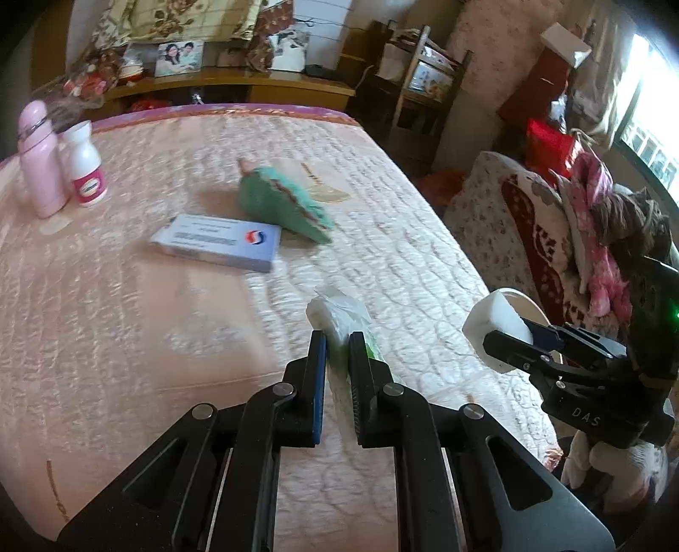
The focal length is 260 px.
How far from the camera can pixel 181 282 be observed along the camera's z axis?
204 millimetres

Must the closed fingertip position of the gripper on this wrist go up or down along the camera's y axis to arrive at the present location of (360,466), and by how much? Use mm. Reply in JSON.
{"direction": "down", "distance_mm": 102}

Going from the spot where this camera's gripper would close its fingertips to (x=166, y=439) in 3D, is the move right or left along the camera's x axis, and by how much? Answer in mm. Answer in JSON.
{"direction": "left", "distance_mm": 44}

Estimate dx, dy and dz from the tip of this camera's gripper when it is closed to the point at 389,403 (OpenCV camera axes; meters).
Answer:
(0.016, 0.003, -0.060)

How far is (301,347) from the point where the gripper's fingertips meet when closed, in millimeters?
80

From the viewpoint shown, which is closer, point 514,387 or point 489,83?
point 514,387

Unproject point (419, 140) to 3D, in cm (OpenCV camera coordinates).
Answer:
(47.8, -77.9, 129.0)

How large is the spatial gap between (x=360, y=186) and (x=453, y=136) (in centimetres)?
137.0

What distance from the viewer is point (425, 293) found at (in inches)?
10.94

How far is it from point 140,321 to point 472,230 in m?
1.03

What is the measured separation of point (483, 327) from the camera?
156 millimetres

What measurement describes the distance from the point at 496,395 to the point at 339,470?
180mm

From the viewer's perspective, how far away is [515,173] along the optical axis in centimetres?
66.7

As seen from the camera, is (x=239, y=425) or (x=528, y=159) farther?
(x=528, y=159)

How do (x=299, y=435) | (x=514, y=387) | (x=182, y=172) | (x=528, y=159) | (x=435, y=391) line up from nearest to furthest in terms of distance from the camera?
1. (x=299, y=435)
2. (x=435, y=391)
3. (x=514, y=387)
4. (x=182, y=172)
5. (x=528, y=159)

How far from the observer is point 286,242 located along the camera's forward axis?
268 millimetres

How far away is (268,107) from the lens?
531 millimetres

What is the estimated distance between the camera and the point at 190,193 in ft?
0.91

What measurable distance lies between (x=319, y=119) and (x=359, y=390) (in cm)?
62.2

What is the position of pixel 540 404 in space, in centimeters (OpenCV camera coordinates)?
(25.1, 15.6, 21.8)

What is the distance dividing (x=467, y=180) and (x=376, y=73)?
93.3cm

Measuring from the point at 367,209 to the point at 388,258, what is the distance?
0.09 m

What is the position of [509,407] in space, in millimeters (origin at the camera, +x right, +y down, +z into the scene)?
(187, 140, 209)

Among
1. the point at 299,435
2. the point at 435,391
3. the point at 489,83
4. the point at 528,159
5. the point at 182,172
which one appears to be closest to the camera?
the point at 299,435

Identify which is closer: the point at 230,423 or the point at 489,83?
the point at 230,423

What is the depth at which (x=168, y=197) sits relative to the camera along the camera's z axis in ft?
0.86

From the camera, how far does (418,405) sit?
0.218ft
